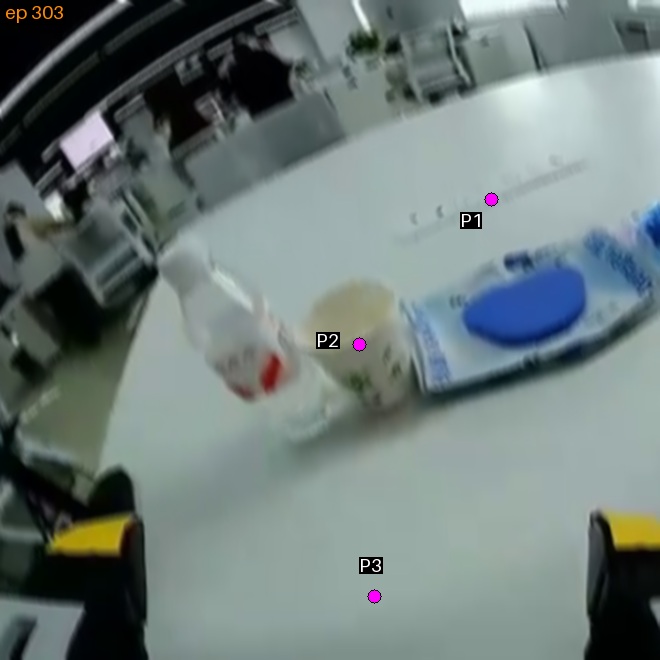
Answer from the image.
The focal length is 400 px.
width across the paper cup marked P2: 63 mm
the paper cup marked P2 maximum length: 98 mm
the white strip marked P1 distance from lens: 457 mm
